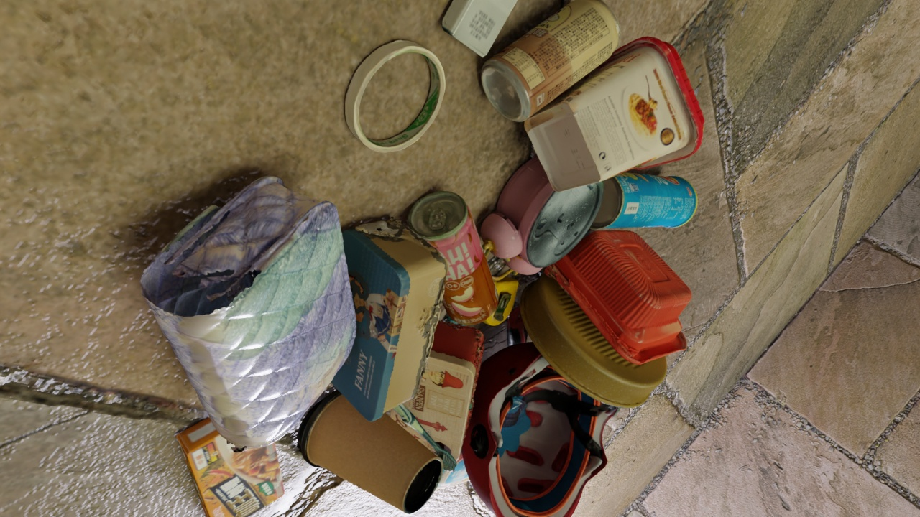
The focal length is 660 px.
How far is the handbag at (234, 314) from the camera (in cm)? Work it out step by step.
Edge pixels: (209, 206), (316, 401)
True size across the line of sight ≈ 16.2 cm
Size in the image = sqrt((316 - 209)^2 + (401 - 206)^2) = 222 px
Depth = focal length * true size / size in the image = 660 * 16.2 / 222 = 48.2 cm
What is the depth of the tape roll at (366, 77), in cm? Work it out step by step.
Edge pixels: (395, 40), (395, 151)
True size across the line of sight ≈ 8.4 cm
Size in the image = 151 - 40 = 111 px
Depth = focal length * true size / size in the image = 660 * 8.4 / 111 = 49.9 cm
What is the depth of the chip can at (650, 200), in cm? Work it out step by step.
Edge pixels: (601, 200), (697, 200)
True size across the line of sight ≈ 12.0 cm
Size in the image = 697 - 601 = 96 px
Depth = focal length * true size / size in the image = 660 * 12.0 / 96 = 82.5 cm
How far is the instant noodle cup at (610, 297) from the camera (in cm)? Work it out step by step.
Edge pixels: (582, 239), (682, 350)
True size across the line of sight ≈ 18.0 cm
Size in the image = sqrt((682 - 582)^2 + (350 - 239)^2) = 149 px
Depth = focal length * true size / size in the image = 660 * 18.0 / 149 = 79.7 cm
